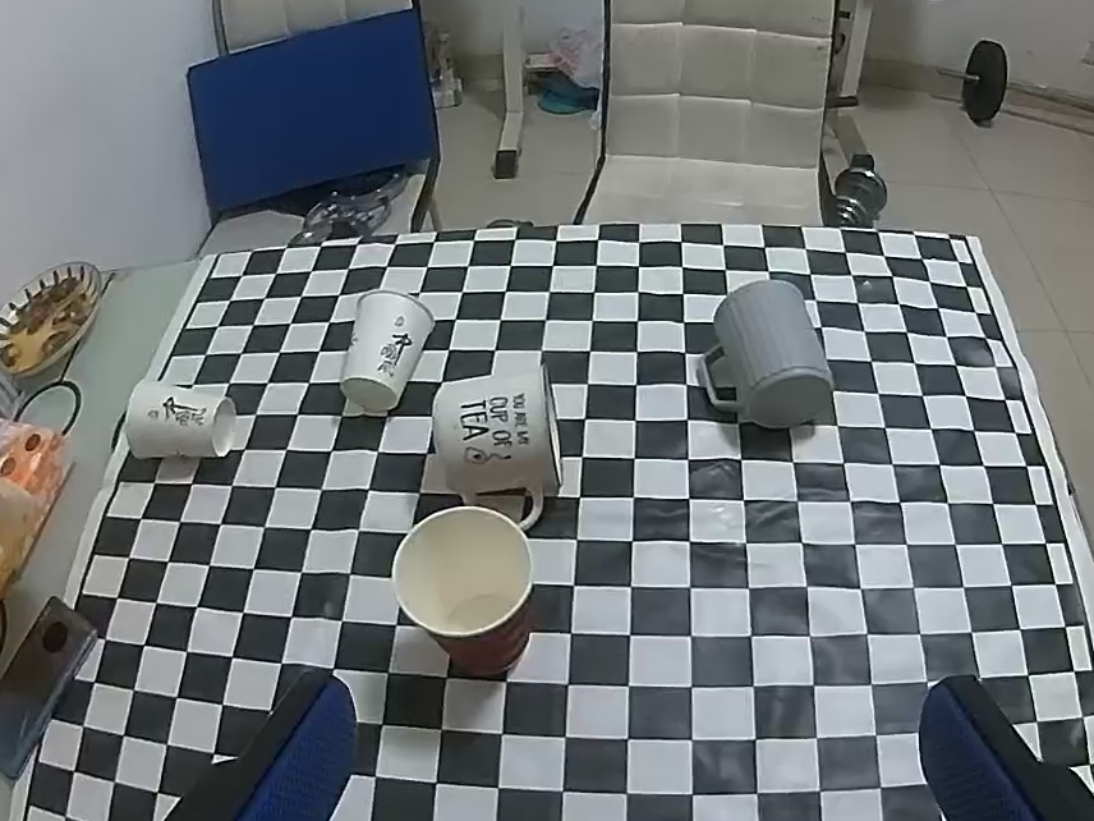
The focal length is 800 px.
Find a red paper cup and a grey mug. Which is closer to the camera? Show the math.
Red paper cup: at (470, 592), depth ≈ 48.4 cm
Grey mug: at (771, 368), depth ≈ 62.4 cm
Comparison: 48.4 < 62.4
Closer: red paper cup
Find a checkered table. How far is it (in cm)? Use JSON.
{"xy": [771, 688], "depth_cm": 54.8}
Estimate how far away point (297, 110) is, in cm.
124.9
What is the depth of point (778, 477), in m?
0.649
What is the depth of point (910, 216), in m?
2.031
